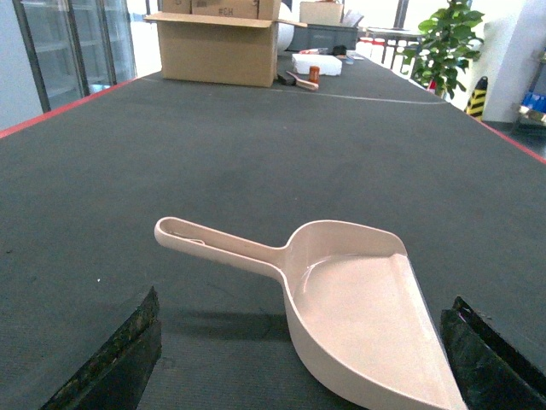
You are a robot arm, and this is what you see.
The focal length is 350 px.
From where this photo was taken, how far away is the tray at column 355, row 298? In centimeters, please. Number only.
36.9
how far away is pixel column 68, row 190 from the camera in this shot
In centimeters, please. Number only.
56.4
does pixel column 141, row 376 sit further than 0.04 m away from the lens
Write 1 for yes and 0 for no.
1
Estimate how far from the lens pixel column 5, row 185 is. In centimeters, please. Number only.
59.4
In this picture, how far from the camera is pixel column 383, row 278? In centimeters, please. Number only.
39.5
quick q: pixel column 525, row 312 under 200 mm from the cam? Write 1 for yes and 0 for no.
0
